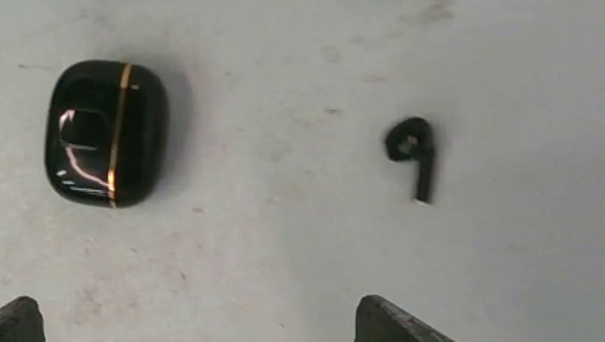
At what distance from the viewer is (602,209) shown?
250 mm

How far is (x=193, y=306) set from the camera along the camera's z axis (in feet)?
0.800

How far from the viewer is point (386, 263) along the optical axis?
0.247 m

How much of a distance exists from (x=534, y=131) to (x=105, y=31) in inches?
6.44

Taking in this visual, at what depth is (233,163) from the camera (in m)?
0.249

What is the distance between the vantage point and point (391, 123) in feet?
0.825

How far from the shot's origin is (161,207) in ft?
0.809

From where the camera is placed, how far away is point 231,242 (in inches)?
9.69

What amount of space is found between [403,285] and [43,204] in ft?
0.463

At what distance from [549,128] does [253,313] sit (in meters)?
0.126

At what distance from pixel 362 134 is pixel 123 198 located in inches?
3.57

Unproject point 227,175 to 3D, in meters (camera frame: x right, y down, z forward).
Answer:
(-0.029, 0.002, 0.248)

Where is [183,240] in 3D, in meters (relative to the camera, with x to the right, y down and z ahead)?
(-0.046, 0.027, 0.246)

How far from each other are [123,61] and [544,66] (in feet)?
0.507

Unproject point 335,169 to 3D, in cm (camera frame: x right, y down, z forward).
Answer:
(1.1, 0.0, 24.9)

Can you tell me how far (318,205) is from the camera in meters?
0.248

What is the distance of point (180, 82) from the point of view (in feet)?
0.823

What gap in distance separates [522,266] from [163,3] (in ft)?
0.542
